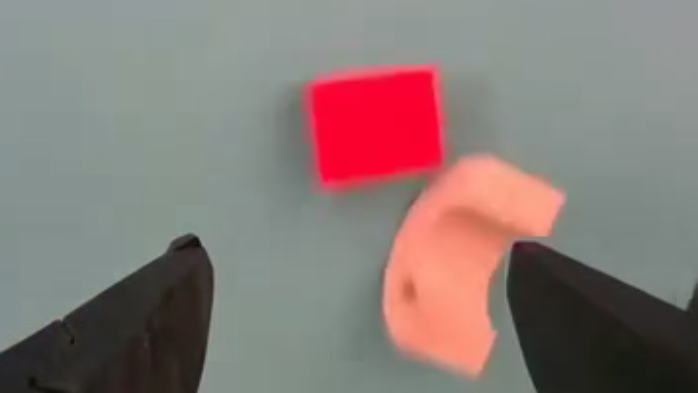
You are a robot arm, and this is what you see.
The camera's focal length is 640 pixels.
Prompt: Estimate how far point <671, 372> lies from the red block at <378, 124> in the physical scene. No need to be exact.
Response: 12 centimetres.

Prompt: What's the camera depth reading for the tan arch-shaped block at <462, 259>? No need to be exact.
Response: 19 centimetres.

Prompt: Give me the range from the camera to the red block at <378, 124>. No need to be exact.
Response: 18 centimetres.

Prompt: In this image, which is closer: point <640, 59> or point <485, 0>?
Response: Point <485, 0>.

Prompt: Of point <374, 100> and point <671, 372>, which sits deeper in the scene?
Response: Point <374, 100>.

